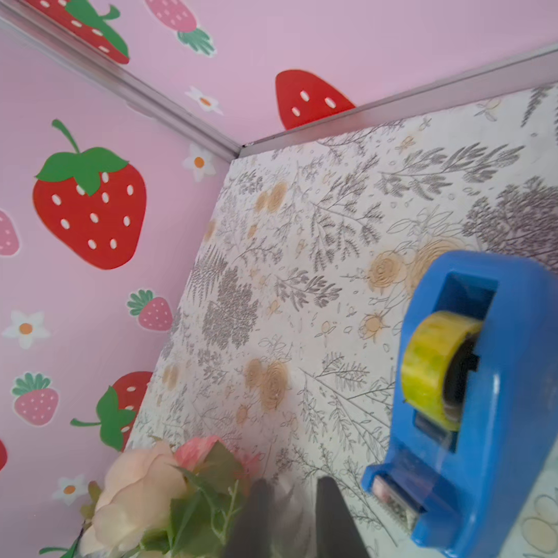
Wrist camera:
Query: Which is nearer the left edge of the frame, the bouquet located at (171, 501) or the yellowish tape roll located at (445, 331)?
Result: The bouquet
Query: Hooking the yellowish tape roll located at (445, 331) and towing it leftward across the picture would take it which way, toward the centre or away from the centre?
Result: Toward the centre
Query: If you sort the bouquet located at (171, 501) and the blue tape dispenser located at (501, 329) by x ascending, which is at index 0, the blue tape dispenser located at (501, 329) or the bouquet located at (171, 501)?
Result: The bouquet
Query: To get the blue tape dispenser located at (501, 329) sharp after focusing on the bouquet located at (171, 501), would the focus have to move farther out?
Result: No
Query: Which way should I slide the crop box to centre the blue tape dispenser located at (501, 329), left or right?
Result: Right
